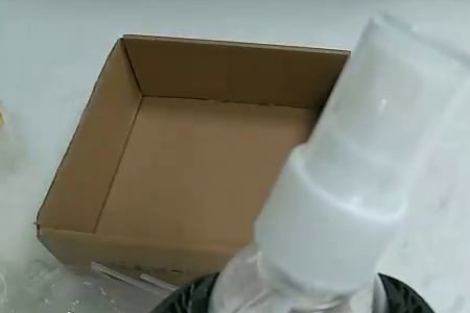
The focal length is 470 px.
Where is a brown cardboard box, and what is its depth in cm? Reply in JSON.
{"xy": [191, 124], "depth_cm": 34.8}
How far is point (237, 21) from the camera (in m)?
0.426
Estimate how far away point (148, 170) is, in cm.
32.6
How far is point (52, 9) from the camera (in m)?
0.427
